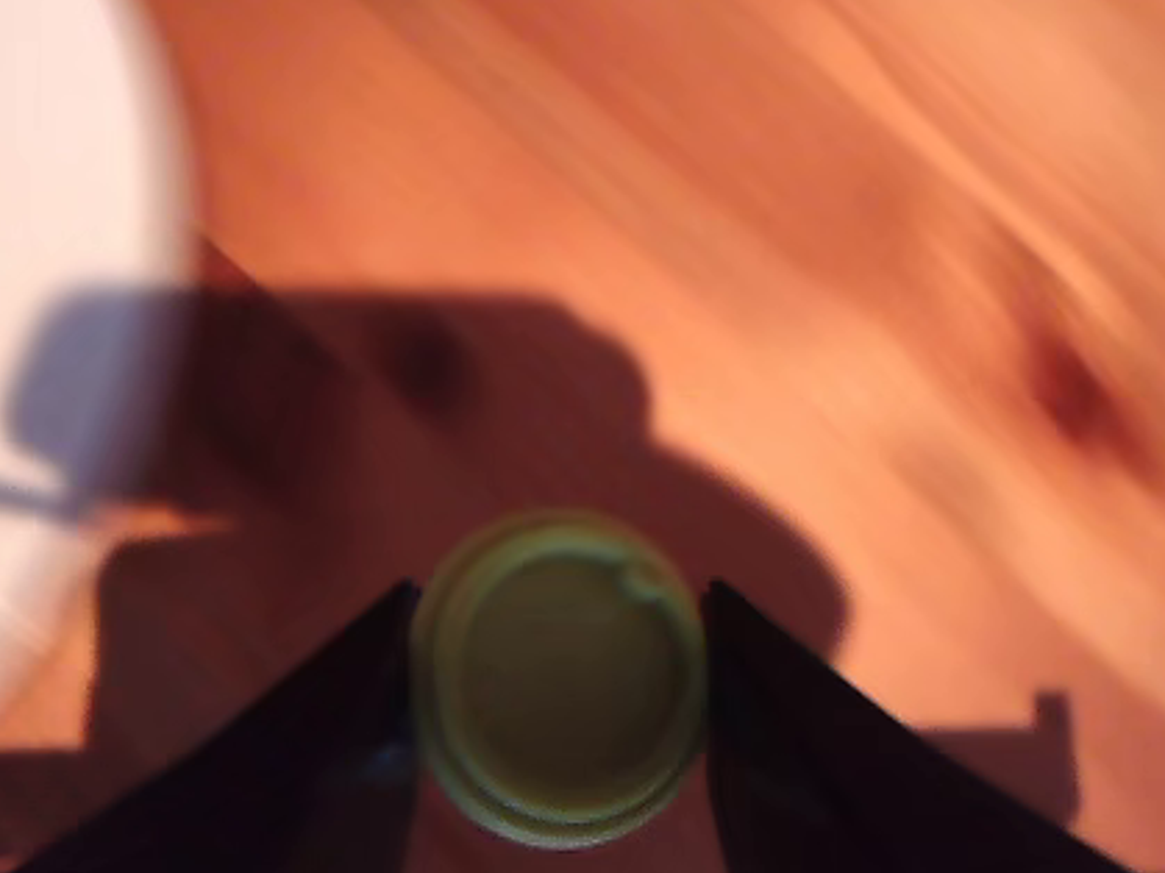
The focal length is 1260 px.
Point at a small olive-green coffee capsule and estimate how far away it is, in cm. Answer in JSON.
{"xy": [557, 671], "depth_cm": 11.5}
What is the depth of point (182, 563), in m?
0.20
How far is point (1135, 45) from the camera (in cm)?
22.7
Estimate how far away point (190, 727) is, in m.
0.19
